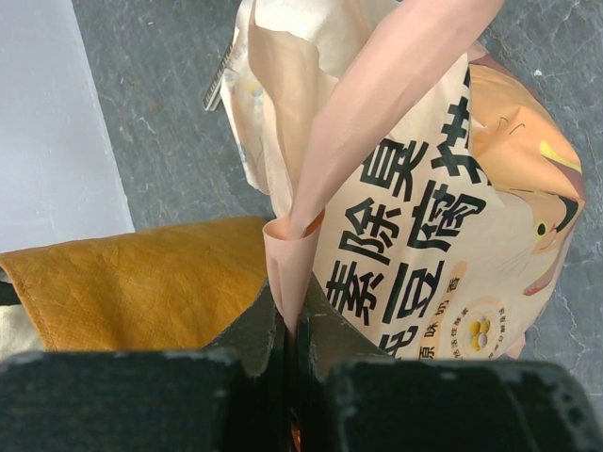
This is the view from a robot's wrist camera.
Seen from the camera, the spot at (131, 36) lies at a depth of 524 mm.
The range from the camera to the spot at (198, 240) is 248 mm.
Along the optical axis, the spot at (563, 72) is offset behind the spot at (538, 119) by 40 mm.
